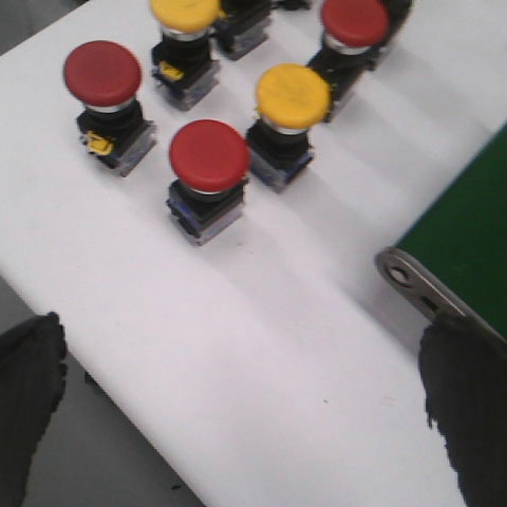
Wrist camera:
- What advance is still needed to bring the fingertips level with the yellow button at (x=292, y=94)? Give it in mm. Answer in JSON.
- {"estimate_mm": 173}
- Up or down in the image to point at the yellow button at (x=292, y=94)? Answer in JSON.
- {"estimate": "up"}
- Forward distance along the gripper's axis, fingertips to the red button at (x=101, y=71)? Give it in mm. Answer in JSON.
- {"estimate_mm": 172}
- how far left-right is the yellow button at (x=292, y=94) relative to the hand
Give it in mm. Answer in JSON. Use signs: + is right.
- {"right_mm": 25}
